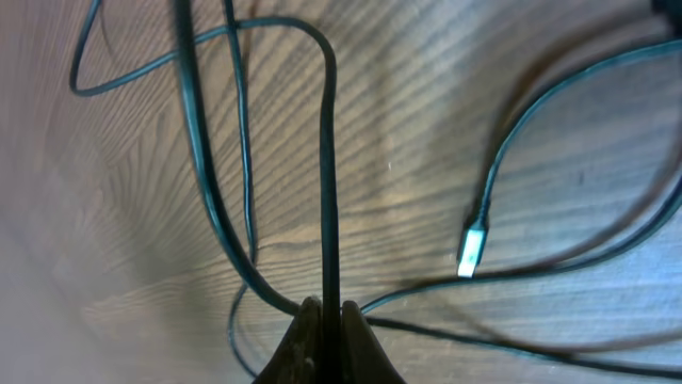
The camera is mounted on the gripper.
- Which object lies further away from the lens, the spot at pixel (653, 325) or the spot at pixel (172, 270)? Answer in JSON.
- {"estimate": "spot at pixel (172, 270)"}
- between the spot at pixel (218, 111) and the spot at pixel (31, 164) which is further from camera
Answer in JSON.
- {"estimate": "spot at pixel (31, 164)"}
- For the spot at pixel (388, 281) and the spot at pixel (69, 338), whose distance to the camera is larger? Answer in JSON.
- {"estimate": "spot at pixel (69, 338)"}
